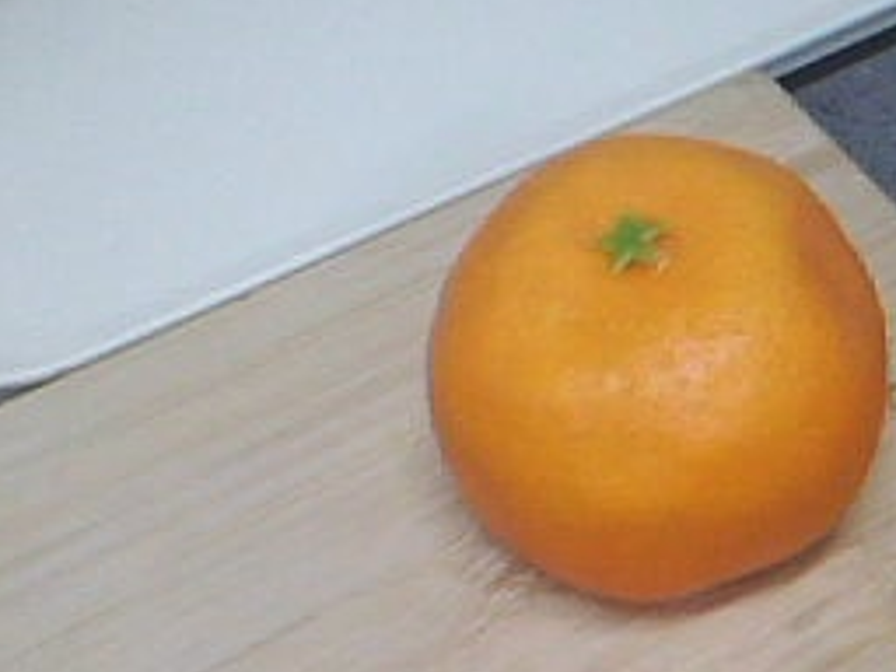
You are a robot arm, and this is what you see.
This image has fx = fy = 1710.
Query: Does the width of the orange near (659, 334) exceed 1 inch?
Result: yes
